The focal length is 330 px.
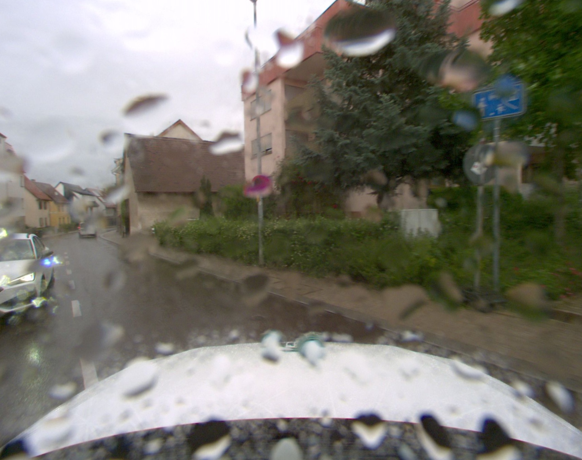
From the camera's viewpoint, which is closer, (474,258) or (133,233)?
(474,258)

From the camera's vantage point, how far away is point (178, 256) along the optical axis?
1475 cm

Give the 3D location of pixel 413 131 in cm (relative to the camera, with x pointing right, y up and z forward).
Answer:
(286, 230, 770)

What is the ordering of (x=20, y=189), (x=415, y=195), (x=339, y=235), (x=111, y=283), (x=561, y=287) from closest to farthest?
(x=561, y=287) < (x=339, y=235) < (x=111, y=283) < (x=415, y=195) < (x=20, y=189)

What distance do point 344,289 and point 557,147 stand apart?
5395mm

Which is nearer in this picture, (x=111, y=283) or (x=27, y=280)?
(x=27, y=280)

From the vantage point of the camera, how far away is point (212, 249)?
13.8 metres

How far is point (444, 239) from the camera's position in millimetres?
6660

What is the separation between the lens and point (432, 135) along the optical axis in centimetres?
865

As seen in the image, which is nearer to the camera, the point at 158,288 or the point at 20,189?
the point at 158,288

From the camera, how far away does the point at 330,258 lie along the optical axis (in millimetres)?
7900

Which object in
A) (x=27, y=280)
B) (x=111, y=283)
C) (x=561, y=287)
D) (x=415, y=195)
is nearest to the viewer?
(x=561, y=287)

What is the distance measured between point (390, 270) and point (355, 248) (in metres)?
0.81

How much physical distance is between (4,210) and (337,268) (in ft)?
142

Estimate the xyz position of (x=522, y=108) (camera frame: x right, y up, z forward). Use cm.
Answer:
(334, 174, 473)

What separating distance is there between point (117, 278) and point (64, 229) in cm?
6132

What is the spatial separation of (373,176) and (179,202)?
22.7m

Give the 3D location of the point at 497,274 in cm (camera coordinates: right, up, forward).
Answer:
(355, -75, 577)

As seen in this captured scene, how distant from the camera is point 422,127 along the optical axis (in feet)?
25.1

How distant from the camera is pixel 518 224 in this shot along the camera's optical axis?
7.91 m

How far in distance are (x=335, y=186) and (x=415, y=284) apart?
462 cm

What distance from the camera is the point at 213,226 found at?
1341cm

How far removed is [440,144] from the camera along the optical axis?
8476 millimetres
